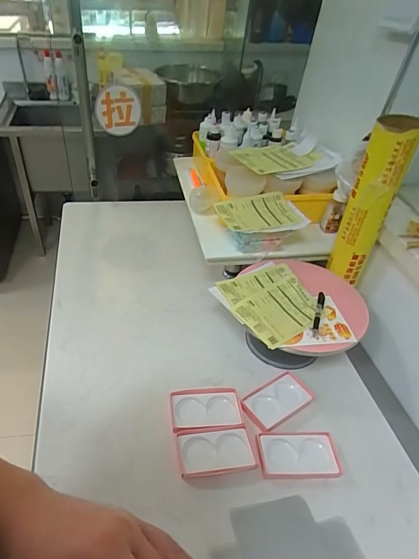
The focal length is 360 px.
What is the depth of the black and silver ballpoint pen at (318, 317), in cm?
77.4
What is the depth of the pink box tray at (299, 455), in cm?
69.6
